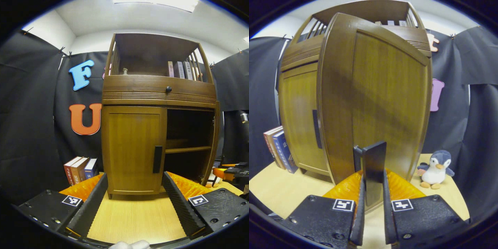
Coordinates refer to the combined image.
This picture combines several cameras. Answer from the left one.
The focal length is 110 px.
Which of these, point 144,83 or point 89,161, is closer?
point 144,83

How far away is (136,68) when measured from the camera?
812 millimetres

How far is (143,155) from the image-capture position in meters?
0.450

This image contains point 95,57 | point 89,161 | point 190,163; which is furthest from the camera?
point 95,57

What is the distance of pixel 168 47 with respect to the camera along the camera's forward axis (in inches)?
22.52

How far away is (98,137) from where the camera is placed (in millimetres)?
920

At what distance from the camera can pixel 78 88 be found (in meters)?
0.902

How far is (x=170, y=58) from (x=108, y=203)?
124.6 centimetres

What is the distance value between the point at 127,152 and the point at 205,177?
1.477 feet

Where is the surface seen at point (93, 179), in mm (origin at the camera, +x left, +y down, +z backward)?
(43, 83, -127)

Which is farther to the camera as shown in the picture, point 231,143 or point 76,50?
point 76,50

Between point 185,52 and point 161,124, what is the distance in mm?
724

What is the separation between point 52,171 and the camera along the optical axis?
2.392 feet

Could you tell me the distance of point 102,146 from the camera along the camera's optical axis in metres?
0.457

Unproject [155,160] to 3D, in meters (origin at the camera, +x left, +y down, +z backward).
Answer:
(-0.130, 0.178, -0.439)

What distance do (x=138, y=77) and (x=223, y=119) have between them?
116.0 cm

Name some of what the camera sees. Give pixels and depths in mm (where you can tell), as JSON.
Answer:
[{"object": "brown wooden shoe cabinet", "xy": [157, 93], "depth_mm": 431}, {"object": "light wooden table", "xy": [136, 221]}, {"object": "small bottle", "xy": [125, 71], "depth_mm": 798}]

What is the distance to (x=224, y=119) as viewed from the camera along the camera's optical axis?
83.7cm
